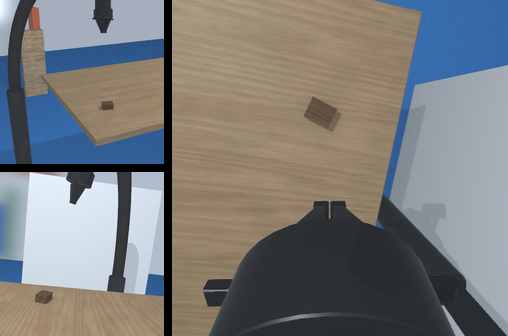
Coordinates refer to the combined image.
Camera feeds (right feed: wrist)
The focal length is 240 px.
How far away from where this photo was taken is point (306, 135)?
451mm

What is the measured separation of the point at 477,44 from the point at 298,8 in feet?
3.896

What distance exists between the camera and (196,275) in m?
0.482

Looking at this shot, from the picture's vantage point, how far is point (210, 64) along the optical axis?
40.0 centimetres

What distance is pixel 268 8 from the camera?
395mm

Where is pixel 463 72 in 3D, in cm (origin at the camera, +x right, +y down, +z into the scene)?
(62.5, -48.3, 127.0)

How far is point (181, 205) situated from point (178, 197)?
0.053 ft

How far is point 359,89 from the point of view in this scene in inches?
17.61

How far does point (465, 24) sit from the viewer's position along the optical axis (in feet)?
3.989

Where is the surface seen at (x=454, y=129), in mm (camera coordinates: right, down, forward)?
(407, -135, 883)

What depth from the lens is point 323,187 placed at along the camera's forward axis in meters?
0.480

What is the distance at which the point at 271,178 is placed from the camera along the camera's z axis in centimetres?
46.0

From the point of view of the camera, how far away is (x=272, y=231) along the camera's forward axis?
485mm

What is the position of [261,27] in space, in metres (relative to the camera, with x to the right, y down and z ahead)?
(-0.130, -0.232, 0.400)

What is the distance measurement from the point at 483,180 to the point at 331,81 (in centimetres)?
55.4

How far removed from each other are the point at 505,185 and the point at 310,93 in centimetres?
55.5
